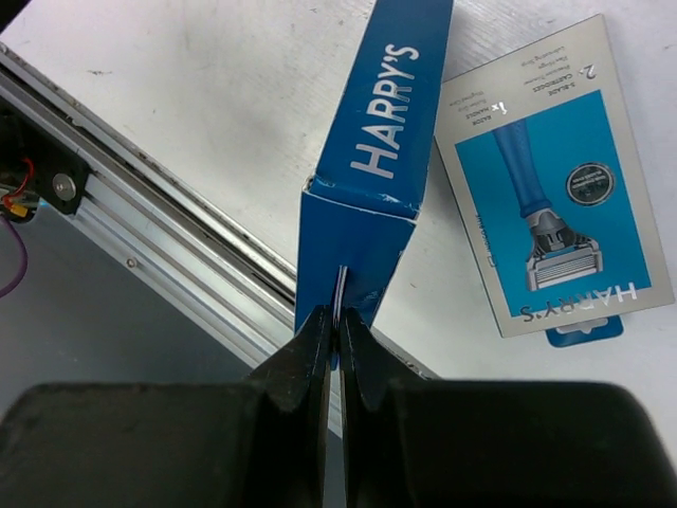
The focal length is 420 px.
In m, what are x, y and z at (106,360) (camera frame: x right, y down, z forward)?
(-0.282, 0.132, 0.506)

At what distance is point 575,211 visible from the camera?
27.0cm

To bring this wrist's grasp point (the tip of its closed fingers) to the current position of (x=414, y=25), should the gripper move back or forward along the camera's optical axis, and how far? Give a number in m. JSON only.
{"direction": "forward", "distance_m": 0.021}

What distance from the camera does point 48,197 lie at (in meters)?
0.453

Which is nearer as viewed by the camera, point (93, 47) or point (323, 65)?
point (323, 65)

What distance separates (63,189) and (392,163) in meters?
0.446

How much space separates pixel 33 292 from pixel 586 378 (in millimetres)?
615

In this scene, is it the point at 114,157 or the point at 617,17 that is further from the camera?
the point at 114,157

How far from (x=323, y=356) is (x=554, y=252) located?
0.236 metres

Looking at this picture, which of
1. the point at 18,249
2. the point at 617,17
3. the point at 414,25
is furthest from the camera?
the point at 18,249

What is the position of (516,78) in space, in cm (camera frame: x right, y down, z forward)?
(11.3, -10.9, 25.8)

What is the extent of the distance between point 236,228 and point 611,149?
305 mm

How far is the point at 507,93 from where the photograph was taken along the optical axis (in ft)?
0.861

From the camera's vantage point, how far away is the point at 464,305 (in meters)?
0.348

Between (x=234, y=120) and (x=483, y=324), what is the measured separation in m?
0.278

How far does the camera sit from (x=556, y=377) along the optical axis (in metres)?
0.341

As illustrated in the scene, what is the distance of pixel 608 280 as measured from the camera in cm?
27.7

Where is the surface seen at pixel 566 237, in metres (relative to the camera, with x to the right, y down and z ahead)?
(0.154, -0.010, 0.277)

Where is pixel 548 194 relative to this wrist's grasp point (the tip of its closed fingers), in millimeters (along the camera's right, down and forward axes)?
(143, -57, 123)

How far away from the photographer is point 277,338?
42.3 cm

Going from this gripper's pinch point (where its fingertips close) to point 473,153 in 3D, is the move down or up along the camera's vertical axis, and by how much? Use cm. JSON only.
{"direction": "up", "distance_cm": 8.5}

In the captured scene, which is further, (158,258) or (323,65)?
(158,258)

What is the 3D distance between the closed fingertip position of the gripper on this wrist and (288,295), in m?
0.258

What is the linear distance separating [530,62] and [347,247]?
0.673ft

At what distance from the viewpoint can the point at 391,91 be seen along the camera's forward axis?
0.142 meters

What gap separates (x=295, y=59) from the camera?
33.3 cm

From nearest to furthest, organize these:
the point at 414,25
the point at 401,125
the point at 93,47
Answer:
the point at 401,125 < the point at 414,25 < the point at 93,47
